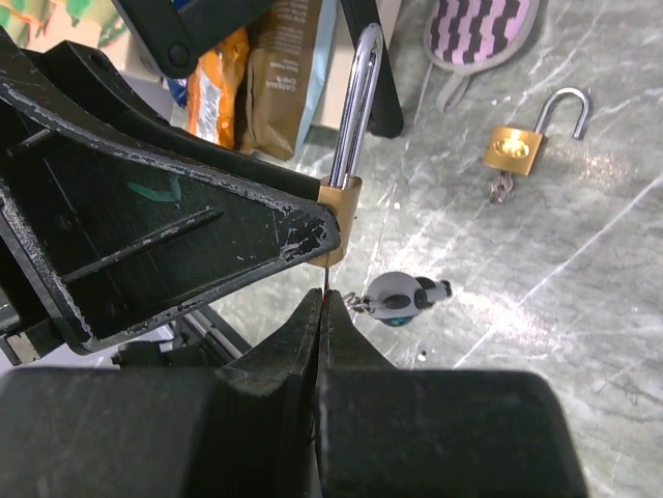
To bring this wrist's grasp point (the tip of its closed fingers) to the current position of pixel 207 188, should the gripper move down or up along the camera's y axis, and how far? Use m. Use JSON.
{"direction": "up", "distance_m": 0.036}

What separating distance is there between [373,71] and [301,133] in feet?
0.96

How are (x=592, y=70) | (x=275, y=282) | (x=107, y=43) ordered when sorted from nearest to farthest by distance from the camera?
(x=107, y=43)
(x=592, y=70)
(x=275, y=282)

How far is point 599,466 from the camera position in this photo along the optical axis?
0.912 ft

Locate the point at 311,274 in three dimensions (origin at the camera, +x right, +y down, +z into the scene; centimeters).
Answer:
(-3.2, 3.2, 47.4)

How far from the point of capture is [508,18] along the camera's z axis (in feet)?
0.96

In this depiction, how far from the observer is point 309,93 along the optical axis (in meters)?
0.40

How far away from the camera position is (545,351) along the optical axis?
300 millimetres

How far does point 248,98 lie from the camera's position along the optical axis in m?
0.45

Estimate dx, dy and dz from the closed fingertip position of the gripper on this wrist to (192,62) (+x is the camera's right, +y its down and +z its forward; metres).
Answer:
(-0.079, -0.124, 0.082)

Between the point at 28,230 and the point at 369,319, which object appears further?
the point at 369,319

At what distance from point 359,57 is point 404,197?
275mm

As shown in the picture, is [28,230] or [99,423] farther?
[28,230]

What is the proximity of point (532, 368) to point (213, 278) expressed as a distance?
0.27 metres

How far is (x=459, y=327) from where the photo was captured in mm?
347

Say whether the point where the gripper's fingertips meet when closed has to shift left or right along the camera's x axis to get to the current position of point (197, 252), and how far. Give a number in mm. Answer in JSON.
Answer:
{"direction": "left", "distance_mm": 39}

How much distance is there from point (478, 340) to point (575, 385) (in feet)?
0.25

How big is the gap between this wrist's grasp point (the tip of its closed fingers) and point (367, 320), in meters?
0.28

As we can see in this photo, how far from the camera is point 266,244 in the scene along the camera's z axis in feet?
0.41

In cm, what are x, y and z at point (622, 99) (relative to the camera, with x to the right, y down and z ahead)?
(18.6, -9.7, 26.4)

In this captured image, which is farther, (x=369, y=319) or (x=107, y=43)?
(x=369, y=319)

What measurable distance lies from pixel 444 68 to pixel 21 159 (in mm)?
323

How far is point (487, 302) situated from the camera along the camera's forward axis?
0.33 m

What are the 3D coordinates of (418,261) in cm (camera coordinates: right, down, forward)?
(7.2, 1.4, 37.4)

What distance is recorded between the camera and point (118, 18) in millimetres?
242

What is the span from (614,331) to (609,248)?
2.19 inches

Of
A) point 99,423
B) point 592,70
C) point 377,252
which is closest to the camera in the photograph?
point 99,423
